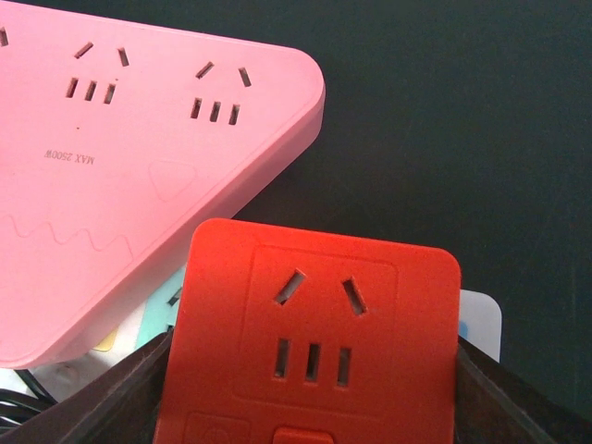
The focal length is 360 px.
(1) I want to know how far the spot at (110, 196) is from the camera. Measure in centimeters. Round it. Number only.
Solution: 11
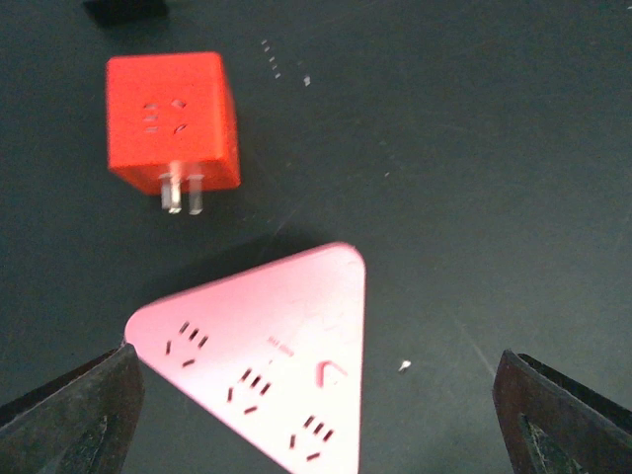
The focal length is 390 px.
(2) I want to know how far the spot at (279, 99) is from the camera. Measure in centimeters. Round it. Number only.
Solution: 26
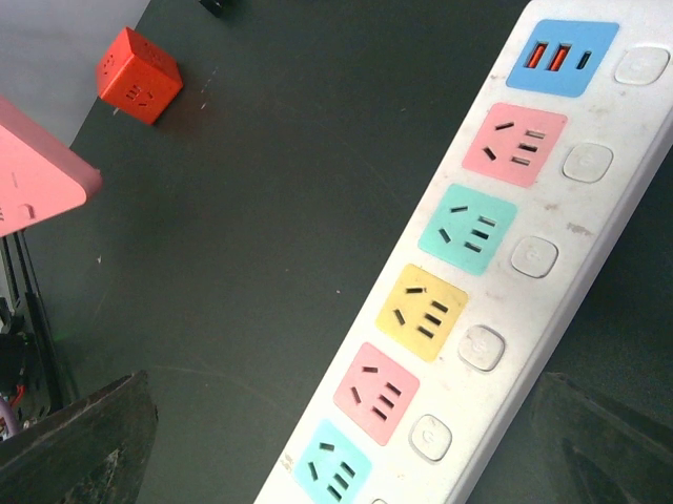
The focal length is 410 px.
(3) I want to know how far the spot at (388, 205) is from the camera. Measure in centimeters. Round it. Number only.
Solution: 24
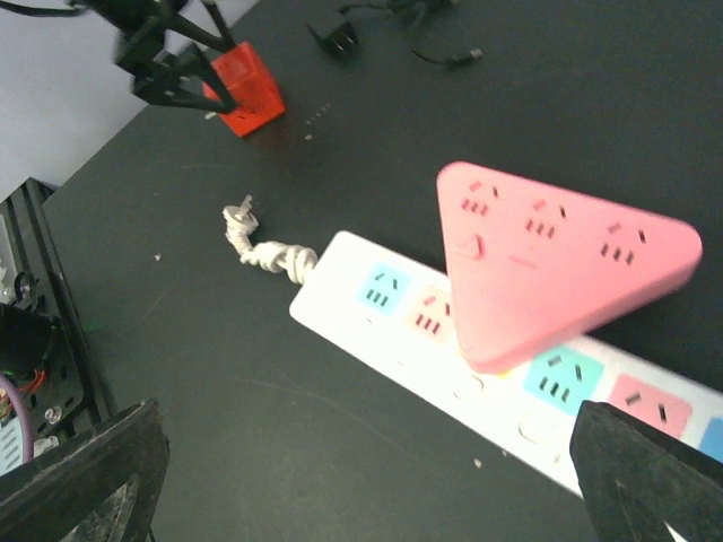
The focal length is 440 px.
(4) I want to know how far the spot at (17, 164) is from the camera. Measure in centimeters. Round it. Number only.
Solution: 62
